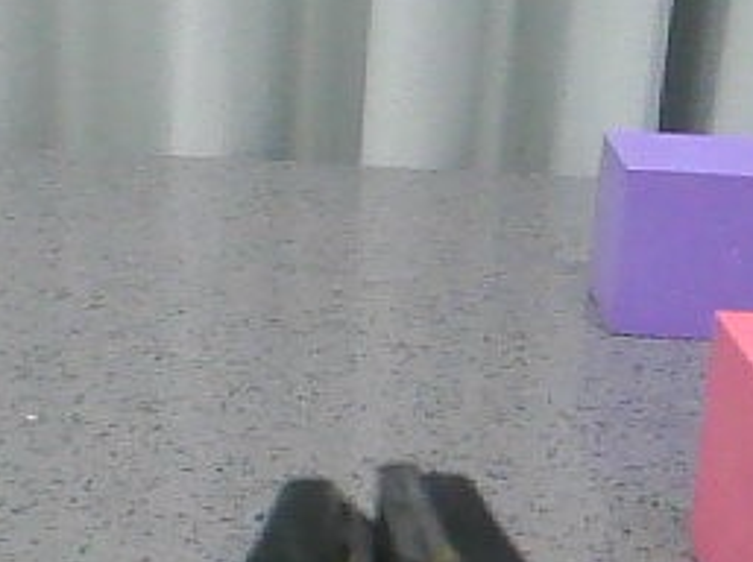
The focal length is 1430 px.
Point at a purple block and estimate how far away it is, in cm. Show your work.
Location: (695, 209)
Edges: (692, 338), (705, 136)
Span in the image = √((705 - 692)² + (338 - 136)²) = 202 px
Actual span ≈ 7.4 cm
Distance from the camera = focal length × actual span / span in the image = 1430 × 7.4 / 202 = 52.4 cm
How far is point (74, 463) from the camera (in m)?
0.381
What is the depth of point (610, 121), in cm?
72.0
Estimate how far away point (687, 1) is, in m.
0.725
